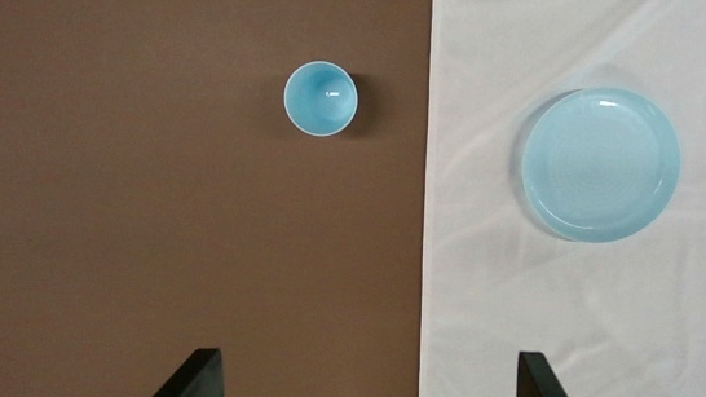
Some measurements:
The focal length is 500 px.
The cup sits 60 cm from the camera.
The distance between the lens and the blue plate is 60 cm.
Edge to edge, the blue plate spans 19 cm.
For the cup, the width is 9 cm.
